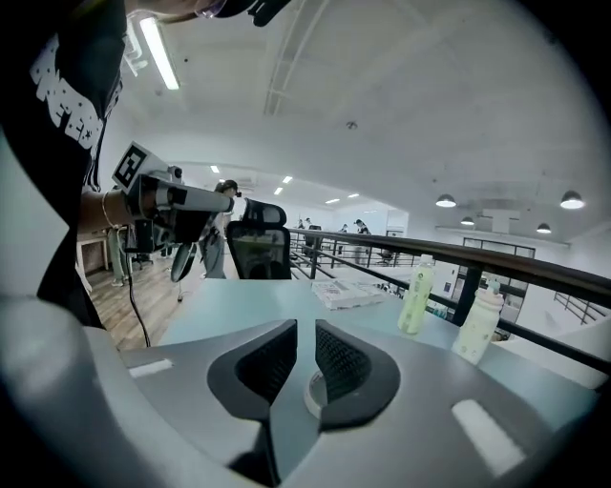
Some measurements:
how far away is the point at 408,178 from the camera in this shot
Around 368 cm
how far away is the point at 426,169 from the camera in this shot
Around 310 cm
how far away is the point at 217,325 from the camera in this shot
Around 30 cm
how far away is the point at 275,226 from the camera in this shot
Around 100 cm
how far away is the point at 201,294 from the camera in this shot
Around 43 cm
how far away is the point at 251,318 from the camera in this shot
Around 36 cm
